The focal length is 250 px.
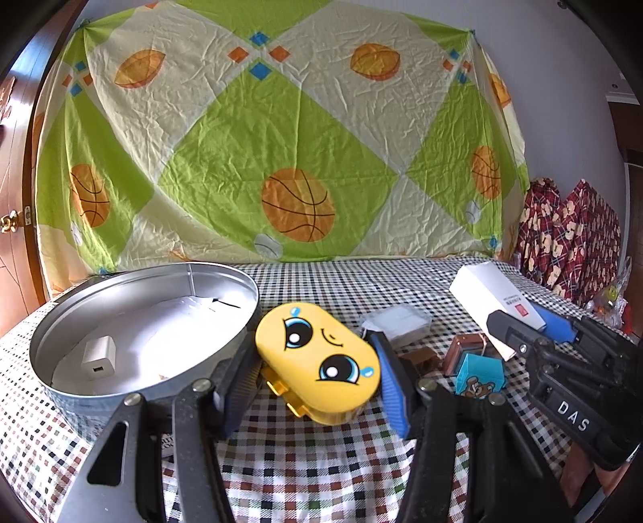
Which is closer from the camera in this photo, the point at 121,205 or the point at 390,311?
the point at 390,311

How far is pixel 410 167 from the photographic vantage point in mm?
508

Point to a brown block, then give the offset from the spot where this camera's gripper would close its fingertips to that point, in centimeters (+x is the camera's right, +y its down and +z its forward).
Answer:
[468,350], offset (14.1, 3.4, 5.4)

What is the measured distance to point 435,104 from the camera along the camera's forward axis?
46.1 cm

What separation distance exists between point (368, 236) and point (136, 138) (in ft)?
1.92

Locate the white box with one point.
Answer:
(488, 293)

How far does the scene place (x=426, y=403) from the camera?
6.7 centimetres

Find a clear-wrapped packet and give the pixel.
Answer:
[396,322]

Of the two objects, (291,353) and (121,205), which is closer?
(291,353)

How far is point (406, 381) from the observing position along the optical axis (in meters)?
0.08

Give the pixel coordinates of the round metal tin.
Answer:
(100, 396)

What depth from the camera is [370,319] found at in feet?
0.91

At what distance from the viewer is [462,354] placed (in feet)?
0.61

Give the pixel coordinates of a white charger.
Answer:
(98, 357)

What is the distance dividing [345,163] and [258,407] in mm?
473

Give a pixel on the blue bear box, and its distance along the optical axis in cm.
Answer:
(480, 372), 16.0 cm

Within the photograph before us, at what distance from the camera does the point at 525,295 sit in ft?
1.22

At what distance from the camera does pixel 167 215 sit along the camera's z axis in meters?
0.46

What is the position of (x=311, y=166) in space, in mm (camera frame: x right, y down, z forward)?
(-6, -223, 471)

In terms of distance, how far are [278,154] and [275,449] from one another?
481mm

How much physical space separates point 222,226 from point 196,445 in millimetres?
498

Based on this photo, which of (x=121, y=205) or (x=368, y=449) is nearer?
(x=368, y=449)

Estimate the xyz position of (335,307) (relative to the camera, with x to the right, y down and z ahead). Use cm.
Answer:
(3.1, 4.7, 35.1)
